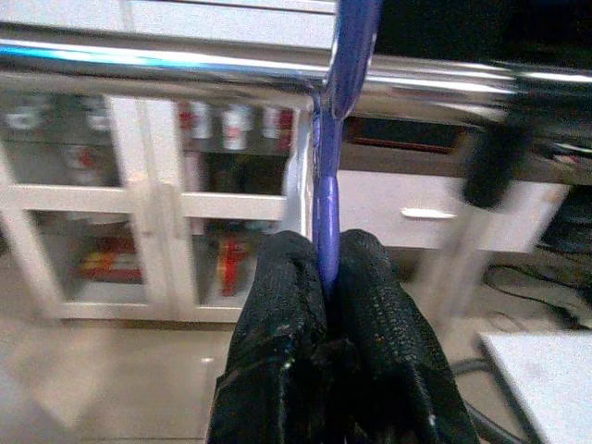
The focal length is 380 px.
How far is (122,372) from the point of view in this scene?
0.94m

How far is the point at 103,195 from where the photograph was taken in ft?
2.74

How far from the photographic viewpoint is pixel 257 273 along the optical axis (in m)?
0.08

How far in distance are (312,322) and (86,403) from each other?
3.375ft

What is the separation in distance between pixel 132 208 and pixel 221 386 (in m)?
0.86

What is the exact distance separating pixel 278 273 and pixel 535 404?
0.26 meters

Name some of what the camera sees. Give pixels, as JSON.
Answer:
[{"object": "purple hanger", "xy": [326, 198]}]

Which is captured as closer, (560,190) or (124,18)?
(124,18)

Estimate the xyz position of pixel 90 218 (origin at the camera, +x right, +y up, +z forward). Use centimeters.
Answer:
(-49.7, -0.2, 89.8)

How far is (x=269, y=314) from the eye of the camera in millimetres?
63

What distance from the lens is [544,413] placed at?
23.8 centimetres

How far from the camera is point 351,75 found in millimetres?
72

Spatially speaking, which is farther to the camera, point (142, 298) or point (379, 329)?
point (142, 298)

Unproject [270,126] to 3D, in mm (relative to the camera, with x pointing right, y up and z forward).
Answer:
(-56, 197, 803)

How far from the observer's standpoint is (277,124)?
80.0 centimetres

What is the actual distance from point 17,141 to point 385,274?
0.97 m

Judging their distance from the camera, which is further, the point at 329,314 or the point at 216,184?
the point at 216,184

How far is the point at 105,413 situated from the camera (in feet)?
2.80
